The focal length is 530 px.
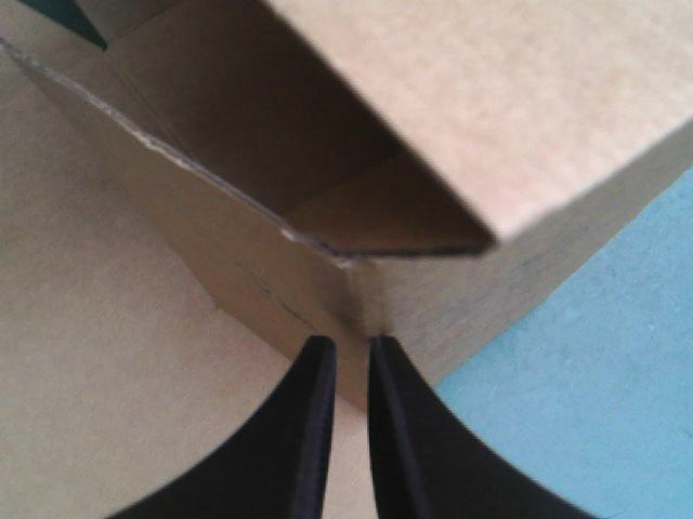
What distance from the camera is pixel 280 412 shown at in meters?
0.09

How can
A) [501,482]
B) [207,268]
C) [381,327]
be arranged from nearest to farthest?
[501,482] → [381,327] → [207,268]

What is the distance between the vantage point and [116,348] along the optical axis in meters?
0.27

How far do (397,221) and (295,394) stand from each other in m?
0.20

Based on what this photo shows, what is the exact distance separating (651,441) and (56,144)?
33.8 cm

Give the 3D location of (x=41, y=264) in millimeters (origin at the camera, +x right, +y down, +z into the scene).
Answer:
(-158, 16, 282)

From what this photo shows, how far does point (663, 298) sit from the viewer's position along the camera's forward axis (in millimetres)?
258

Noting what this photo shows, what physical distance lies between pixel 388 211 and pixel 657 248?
0.441 ft

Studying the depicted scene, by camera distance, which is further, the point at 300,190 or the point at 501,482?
the point at 300,190

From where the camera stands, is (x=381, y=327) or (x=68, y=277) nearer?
(x=381, y=327)

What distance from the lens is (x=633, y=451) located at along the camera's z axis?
0.24 m

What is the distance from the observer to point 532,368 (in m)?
0.25

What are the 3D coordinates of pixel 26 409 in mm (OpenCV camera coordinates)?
(-152, 83, 257)

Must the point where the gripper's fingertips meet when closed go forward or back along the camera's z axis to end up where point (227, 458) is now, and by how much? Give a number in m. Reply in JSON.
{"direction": "back", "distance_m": 0.050}

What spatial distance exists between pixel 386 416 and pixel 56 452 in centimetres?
22.4

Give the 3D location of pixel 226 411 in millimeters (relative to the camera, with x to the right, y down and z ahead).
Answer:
(-55, 83, 251)

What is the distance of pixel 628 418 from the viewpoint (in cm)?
24.0

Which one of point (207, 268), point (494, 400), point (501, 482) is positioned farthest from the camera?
point (494, 400)

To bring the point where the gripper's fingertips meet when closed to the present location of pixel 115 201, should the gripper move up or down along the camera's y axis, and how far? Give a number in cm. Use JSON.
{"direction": "up", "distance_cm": 5.0}

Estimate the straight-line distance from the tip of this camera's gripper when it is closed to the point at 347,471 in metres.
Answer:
0.14

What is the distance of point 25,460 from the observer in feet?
0.82

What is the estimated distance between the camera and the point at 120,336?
0.874 feet

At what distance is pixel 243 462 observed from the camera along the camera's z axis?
71mm

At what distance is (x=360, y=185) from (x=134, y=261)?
125 mm

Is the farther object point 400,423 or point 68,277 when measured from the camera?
point 68,277

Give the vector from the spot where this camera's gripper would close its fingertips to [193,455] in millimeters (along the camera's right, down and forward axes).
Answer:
(-71, 69, 123)

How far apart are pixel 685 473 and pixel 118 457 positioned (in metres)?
0.25
